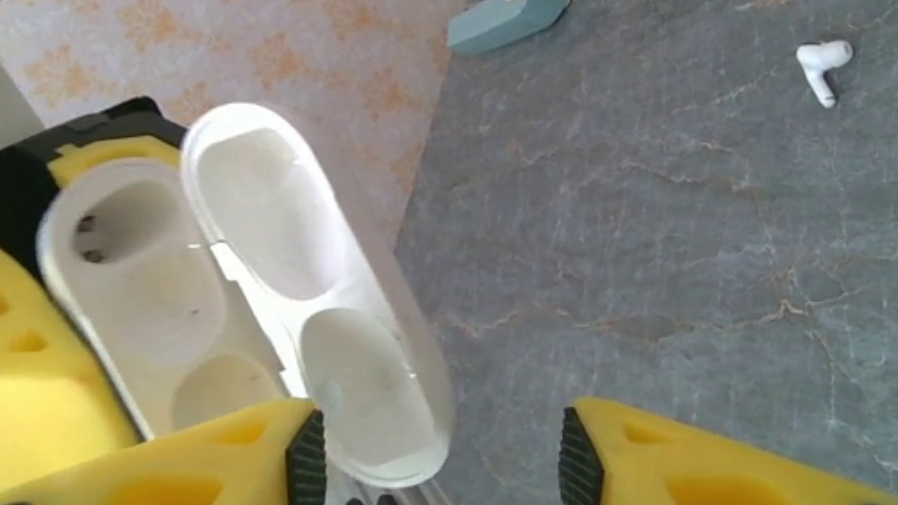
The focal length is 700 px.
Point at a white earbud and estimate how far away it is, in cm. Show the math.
Position in the image: (820, 57)
Edges: (824, 43), (824, 106)
Size in the image = 106 - 43 = 63 px
Actual size ~ 2.9 cm
Distance = focal length * actual size / size in the image = 700 * 2.9 / 63 = 32.2 cm
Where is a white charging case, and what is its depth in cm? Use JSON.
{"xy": [202, 341], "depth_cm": 11.6}
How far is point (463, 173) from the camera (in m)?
0.632
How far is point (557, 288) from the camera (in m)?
0.473
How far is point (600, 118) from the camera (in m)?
0.476
